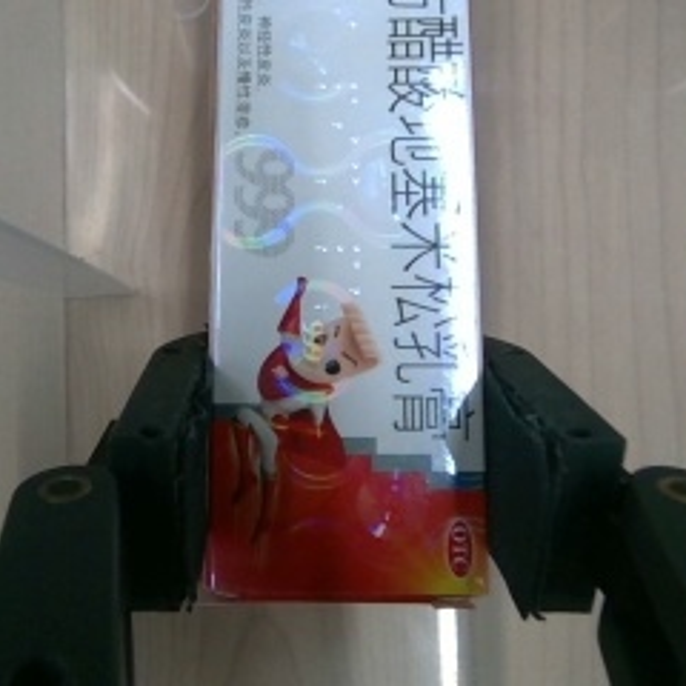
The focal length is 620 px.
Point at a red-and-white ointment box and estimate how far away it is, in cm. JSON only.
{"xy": [347, 433], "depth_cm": 9.3}
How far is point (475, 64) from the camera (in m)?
0.13
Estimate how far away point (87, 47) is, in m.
0.13
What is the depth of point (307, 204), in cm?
9.6
